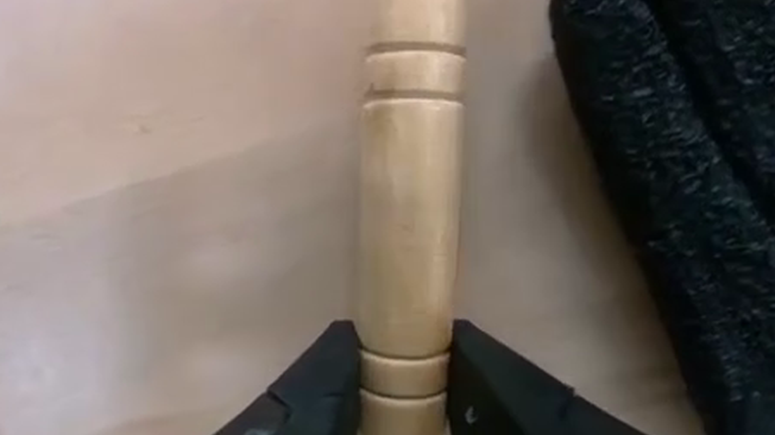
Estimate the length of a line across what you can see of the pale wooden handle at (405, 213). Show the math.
True span ≈ 1.6 cm
Opposite edges: (361, 212), (458, 215)
Apparent span = √((458 - 361)² + (215 - 212)²) = 97 px
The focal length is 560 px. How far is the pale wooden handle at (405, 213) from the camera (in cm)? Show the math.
Depth = focal length × true span / apparent span = 560 × 1.6 / 97 = 9.2 cm
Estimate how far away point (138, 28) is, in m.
0.105
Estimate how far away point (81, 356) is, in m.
0.116
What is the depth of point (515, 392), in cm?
7.4
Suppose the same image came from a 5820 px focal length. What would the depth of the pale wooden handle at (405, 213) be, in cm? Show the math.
Depth = focal length × true span / apparent span = 5820 × 1.6 / 97 = 96.0 cm
